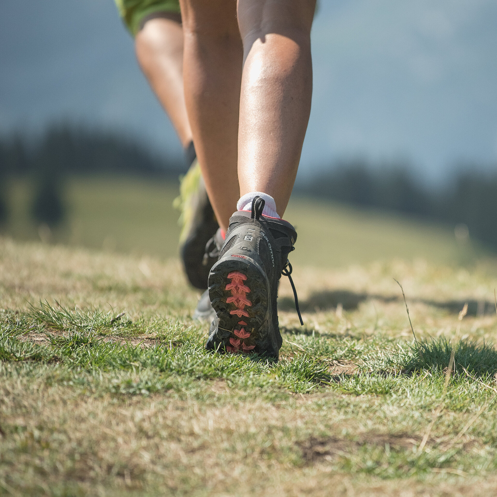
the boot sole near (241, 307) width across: 8.6 centimeters
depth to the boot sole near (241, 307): 108.9 centimeters
